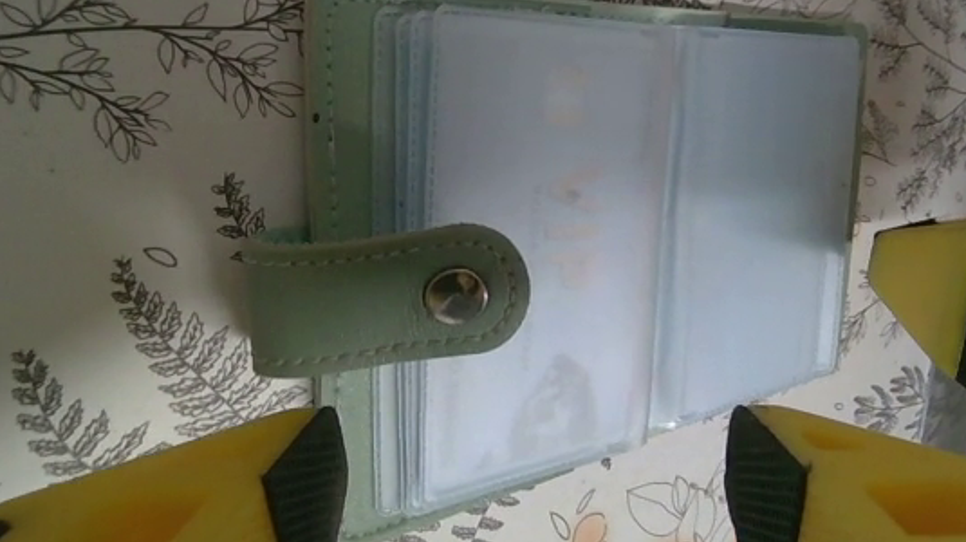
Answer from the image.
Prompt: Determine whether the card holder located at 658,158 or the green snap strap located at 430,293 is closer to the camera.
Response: The closer one is the green snap strap.

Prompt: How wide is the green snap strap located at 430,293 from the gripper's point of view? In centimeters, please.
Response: The green snap strap located at 430,293: about 2.0 centimeters.

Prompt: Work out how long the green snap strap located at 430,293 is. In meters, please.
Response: That's around 0.043 meters.

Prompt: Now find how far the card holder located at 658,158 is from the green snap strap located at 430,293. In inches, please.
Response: 2.7 inches or so.

